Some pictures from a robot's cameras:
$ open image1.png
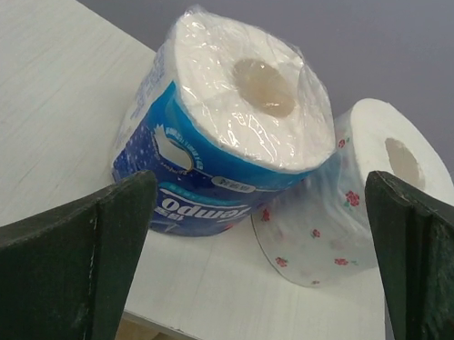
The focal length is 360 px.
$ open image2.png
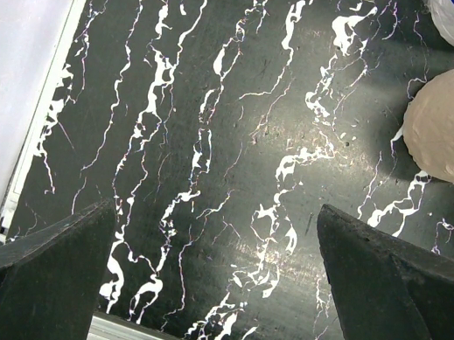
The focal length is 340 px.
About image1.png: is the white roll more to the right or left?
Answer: right
